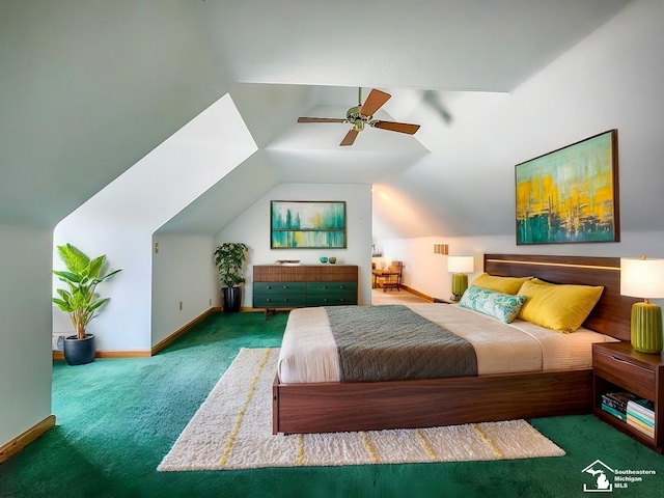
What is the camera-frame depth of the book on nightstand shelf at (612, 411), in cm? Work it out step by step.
Opposite edges: (601, 405), (626, 419)
Actual span parallel to the image plane ≈ 19.6 cm
Span in pixels = √((626 - 601)² + (419 - 405)²) = 29 px
Focal length ≈ 310 px
Depth = focal length · actual span / span in pixels = 310 · 19.6 / 29 = 209.5 cm
